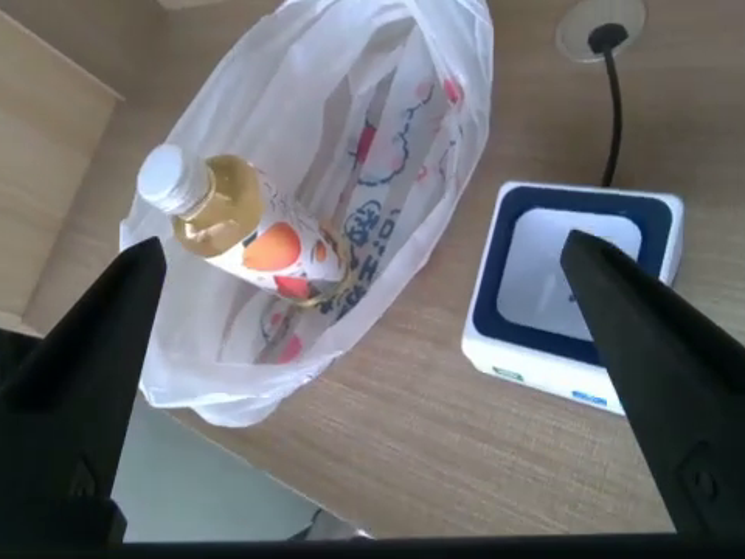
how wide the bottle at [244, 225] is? 6.5 cm
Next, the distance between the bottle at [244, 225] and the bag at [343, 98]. 20.9 cm
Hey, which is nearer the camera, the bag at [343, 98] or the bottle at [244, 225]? The bottle
